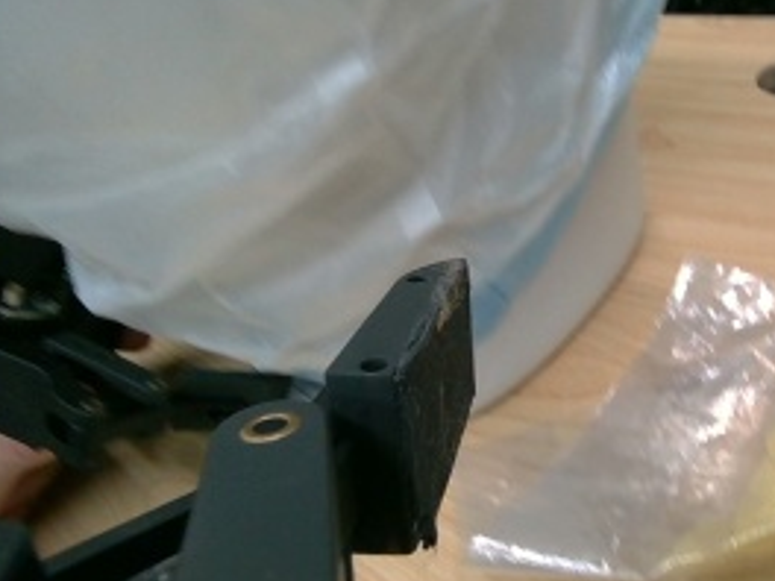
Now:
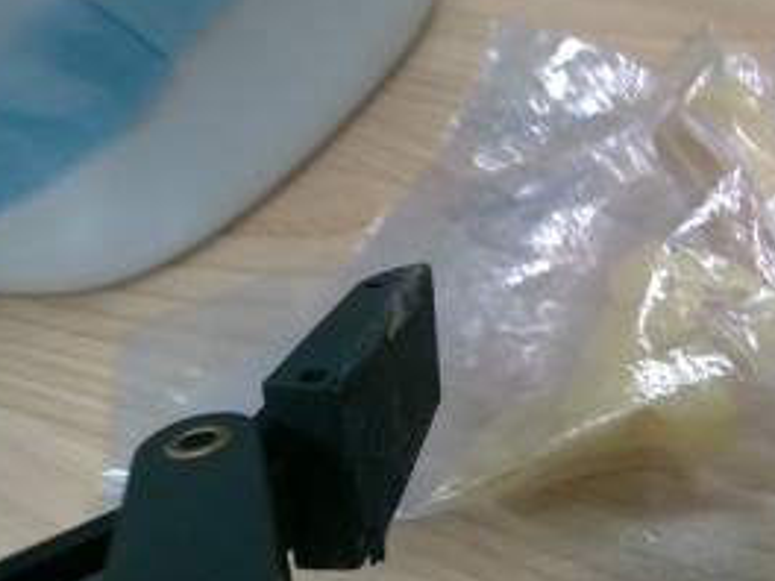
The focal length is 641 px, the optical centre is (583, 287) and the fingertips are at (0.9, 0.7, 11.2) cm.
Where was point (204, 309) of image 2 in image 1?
[502, 444]
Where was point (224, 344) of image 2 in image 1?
[518, 468]
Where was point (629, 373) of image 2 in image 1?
out of view
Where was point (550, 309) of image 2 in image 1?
[725, 459]
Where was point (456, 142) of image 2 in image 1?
[659, 338]
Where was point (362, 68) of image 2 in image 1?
[599, 287]
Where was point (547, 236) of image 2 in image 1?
[723, 407]
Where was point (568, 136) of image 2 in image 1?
[736, 337]
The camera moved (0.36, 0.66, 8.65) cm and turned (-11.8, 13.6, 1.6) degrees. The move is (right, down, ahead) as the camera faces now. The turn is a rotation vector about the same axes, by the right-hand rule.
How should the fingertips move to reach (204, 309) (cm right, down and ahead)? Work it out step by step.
Same point in image 1: (502, 444)
Lens distortion: small
Corrected for the turn = (502, 444) rotated by (11.8, -13.6, -1.6) degrees = (347, 318)
Disparity in x = 347 - 204 = 143 px
Pixels from centre = 347 - 583 = -236 px
Depth = (focal length × move right - pixels from centre × move ahead) / disparity = (641 × 0.36 - (-236) × 8.65) / 143 = (230.76 - (-2041.4)) / 143 = 2272.16 / 143 = 15.9 cm
Right of the camera = (x - centre x) × depth / focal length = (204 - 583) × 15.9 / 641 = -9.4 cm
Down from the camera = (y - centre y) × depth / focal length = (309 - 287) × 15.9 / 641 = 0.5 cm
Offset = (right, down, depth) - fingertips = (-9.4, 0.5, 15.9) - (0.9, 0.7, 11.2) = (-10.3, -0.2, 4.7) cm
If I closed now, would that point be between the fingertips? no
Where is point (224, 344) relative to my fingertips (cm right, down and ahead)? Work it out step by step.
Same point in image 1: (518, 468)
Lens distortion: small
Corrected for the turn = (518, 468) rotated by (11.8, -13.6, -1.6) degrees = (366, 341)
Disparity in x = 366 - 224 = 142 px
Pixels from centre = 366 - 583 = -217 px
Depth = (focal length × move right - pixels from centre × move ahead) / disparity = (641 × 0.36 - (-217) × 8.65) / 142 = (230.76 - (-1877.05)) / 142 = 2107.81 / 142 = 14.8 cm
Right of the camera = (x - centre x) × depth / focal length = (224 - 583) × 14.8 / 641 = -8.3 cm
Down from the camera = (y - centre y) × depth / focal length = (344 - 287) × 14.8 / 641 = 1.3 cm
Offset = (right, down, depth) - fingertips = (-8.3, 1.3, 14.8) - (0.9, 0.7, 11.2) = (-9.2, 0.6, 3.6) cm
If I closed now, would that point be between the fingertips? no
